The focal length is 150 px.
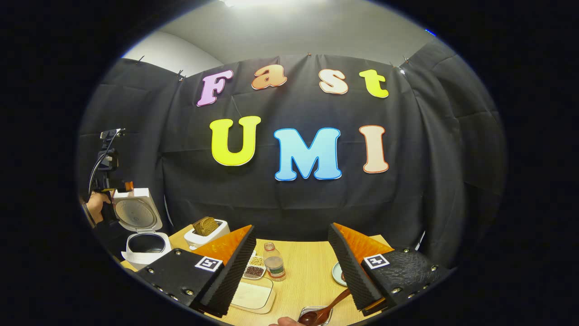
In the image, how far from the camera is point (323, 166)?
74.1cm

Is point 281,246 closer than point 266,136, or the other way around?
point 281,246

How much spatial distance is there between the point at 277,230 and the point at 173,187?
0.741 metres

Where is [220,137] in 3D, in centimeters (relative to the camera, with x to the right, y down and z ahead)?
(-41.7, -18.9, 77.5)

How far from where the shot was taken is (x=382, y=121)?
28.17 inches

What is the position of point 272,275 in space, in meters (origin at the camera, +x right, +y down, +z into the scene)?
(-0.060, 0.411, 0.347)

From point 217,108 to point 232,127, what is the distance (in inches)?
8.20

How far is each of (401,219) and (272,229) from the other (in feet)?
2.615

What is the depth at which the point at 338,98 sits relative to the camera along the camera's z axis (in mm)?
752

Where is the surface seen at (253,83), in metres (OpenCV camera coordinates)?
(-0.247, -0.613, 0.790)

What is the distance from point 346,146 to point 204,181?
0.866 m

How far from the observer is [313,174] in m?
0.746

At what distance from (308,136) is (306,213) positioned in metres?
0.467

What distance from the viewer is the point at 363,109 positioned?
732 mm

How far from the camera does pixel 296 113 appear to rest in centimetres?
76.8

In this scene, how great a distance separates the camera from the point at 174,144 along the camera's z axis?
2.385 feet

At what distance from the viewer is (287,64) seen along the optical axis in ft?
2.591

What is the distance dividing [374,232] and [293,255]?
0.514 m

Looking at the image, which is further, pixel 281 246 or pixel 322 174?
pixel 322 174

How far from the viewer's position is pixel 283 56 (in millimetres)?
800

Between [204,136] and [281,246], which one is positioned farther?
[204,136]
